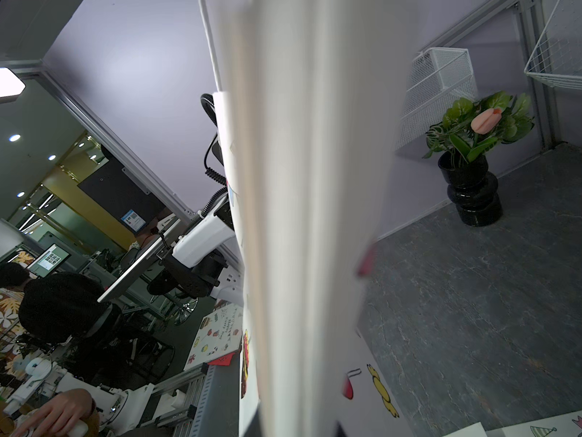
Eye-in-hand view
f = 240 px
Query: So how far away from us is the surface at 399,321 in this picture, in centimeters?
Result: 58.3 centimetres
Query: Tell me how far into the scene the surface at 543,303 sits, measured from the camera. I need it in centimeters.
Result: 44.3 centimetres
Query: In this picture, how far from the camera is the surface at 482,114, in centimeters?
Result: 43.3 centimetres
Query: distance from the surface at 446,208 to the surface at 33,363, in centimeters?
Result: 128.4 centimetres
